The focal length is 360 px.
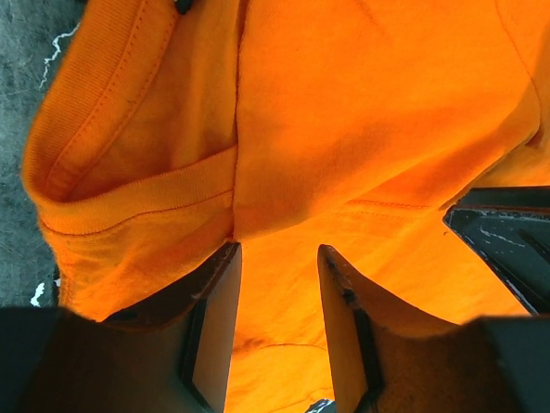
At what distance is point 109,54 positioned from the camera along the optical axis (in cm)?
10.3

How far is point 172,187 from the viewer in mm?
129

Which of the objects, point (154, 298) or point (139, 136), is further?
point (139, 136)

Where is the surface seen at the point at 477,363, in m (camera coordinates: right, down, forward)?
(0.020, 0.016, 0.035)

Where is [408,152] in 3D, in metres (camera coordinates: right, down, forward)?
(0.059, -0.024, 0.157)

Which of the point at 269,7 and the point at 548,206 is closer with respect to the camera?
the point at 269,7

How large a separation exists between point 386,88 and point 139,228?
0.110 metres

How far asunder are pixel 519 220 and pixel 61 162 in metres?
0.195

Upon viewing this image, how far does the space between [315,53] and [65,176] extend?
0.303 ft

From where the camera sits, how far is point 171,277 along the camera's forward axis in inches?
6.10

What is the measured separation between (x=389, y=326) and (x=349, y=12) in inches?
3.90

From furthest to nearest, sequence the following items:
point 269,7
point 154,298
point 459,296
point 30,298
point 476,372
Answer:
point 459,296, point 30,298, point 269,7, point 154,298, point 476,372

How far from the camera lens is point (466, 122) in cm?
16.2

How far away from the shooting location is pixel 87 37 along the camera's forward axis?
0.098 m

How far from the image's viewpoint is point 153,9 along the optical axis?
0.101 m

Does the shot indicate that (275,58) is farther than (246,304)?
No

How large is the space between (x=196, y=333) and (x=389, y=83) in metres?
0.118

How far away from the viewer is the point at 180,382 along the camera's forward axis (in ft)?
0.205

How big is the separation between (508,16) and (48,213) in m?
0.188

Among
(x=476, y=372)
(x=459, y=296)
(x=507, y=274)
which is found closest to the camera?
(x=476, y=372)

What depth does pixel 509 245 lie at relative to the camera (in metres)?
0.177

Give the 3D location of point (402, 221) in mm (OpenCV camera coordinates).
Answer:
(66, 8, 185)

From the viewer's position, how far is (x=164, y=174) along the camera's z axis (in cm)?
12.6
